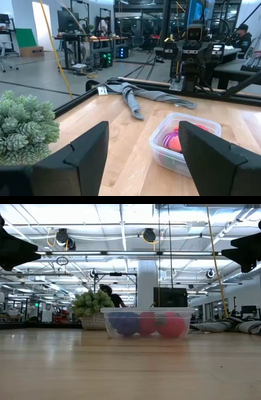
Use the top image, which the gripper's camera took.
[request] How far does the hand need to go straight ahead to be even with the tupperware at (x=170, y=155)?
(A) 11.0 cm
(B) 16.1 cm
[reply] B
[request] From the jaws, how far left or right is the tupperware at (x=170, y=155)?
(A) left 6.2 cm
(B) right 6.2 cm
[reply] B
